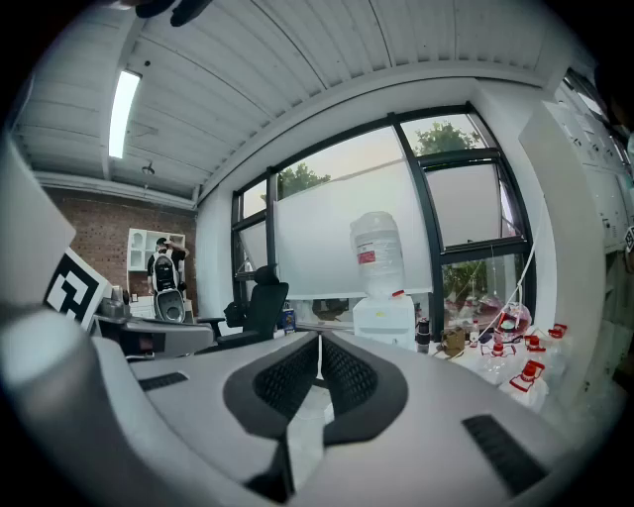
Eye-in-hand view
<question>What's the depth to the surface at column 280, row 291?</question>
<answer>1.16 metres</answer>
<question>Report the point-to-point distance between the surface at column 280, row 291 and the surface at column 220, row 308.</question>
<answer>1.55 metres</answer>
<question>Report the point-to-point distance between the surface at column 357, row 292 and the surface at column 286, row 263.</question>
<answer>0.90 metres</answer>
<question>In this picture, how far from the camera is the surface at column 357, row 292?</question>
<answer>1.37 metres</answer>
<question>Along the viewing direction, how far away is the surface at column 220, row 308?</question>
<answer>1.99 metres</answer>
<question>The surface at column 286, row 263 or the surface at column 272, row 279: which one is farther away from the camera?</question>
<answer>The surface at column 286, row 263</answer>
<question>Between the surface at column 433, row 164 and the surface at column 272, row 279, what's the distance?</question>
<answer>1.74 metres</answer>
